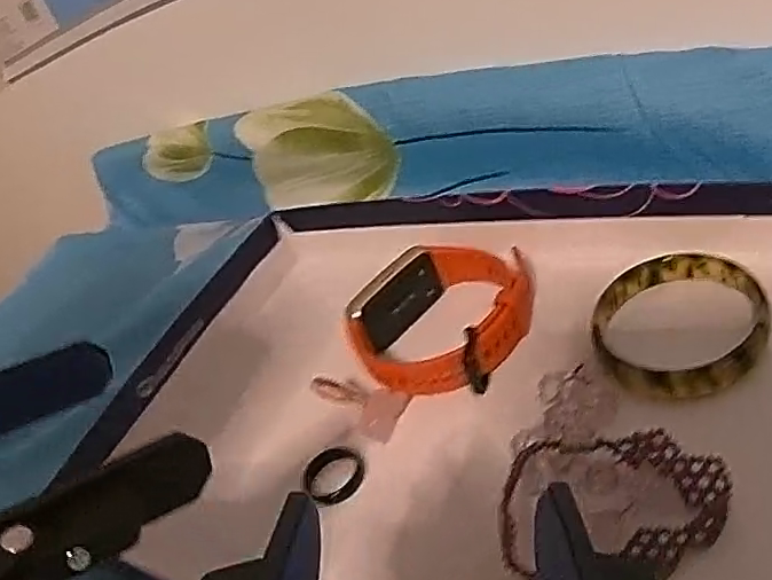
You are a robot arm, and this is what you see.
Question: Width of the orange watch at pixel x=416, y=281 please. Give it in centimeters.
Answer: Around 6.9 cm

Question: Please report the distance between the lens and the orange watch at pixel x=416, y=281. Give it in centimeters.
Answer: Around 27.7 cm

